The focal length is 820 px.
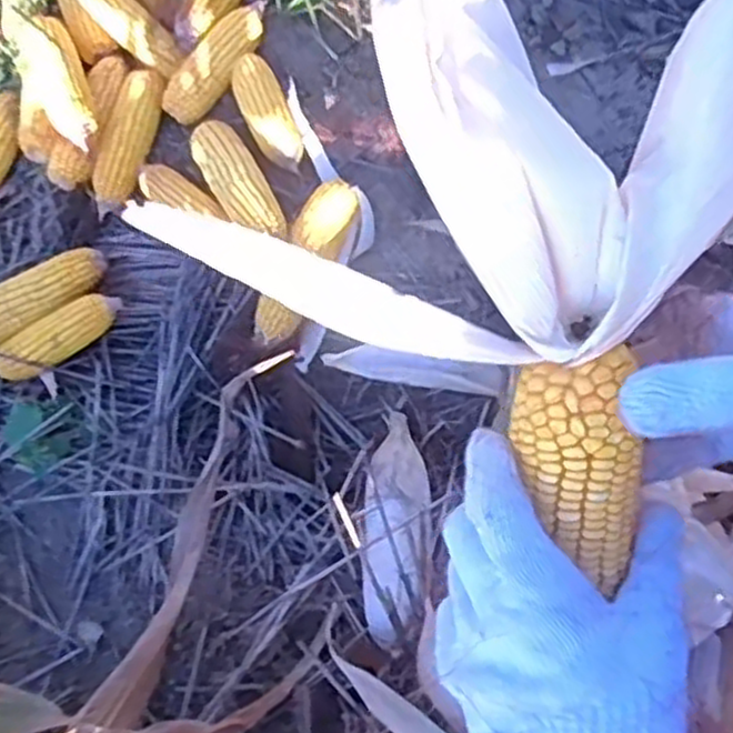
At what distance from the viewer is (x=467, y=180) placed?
31.5cm

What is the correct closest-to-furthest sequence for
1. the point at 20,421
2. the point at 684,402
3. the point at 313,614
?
1. the point at 684,402
2. the point at 313,614
3. the point at 20,421

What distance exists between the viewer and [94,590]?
0.825 m

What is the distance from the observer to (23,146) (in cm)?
99.2

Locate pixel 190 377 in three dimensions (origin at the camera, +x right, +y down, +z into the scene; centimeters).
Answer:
(-18.1, 1.2, 86.0)

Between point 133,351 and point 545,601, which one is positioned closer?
point 545,601

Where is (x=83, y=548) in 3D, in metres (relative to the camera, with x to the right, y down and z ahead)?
(-0.284, 0.184, 0.839)

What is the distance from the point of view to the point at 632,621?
295 millimetres

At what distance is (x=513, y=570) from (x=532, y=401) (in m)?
0.064

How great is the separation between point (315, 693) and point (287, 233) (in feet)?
1.469

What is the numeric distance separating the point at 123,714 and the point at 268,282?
1.681ft

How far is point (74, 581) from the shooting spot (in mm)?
828

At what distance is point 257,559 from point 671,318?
555 mm

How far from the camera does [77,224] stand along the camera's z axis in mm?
966

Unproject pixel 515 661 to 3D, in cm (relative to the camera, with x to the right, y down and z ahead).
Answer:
(5.5, 10.9, 29.6)

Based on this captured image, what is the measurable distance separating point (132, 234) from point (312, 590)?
1.505 ft

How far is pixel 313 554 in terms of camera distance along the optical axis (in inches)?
30.32

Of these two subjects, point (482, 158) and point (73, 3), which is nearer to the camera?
point (482, 158)

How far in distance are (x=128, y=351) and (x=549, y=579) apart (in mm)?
722

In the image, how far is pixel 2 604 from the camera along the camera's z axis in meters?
0.815

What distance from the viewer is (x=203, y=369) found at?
859mm

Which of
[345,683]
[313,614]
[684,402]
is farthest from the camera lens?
[313,614]
